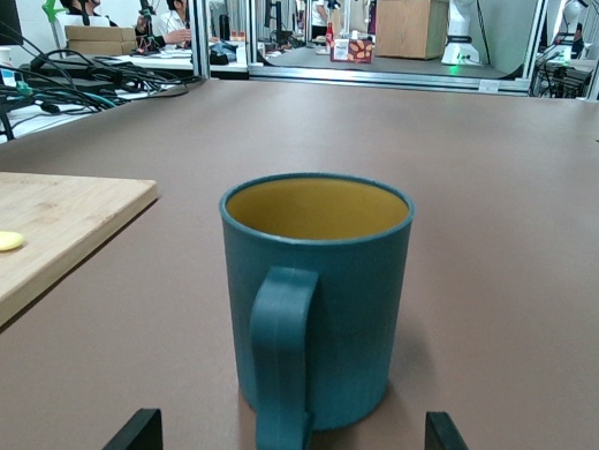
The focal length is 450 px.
What's the vertical misalignment between the gripper heading and the light wooden board at (65, 215), seen in the wrist cam, in m?

0.073 meters up.

How far in front of the end effector tip, along its axis, is the light wooden board at (65, 215), in m?

0.204 meters.

Lining up with the teal cup at (316, 241) — what's the left/right and up/down move for the gripper, in m?

0.008 meters right and 0.066 meters up.

how far left-right is the light wooden board at (65, 215) relative to the hand
Measure in m.

0.201 meters left.

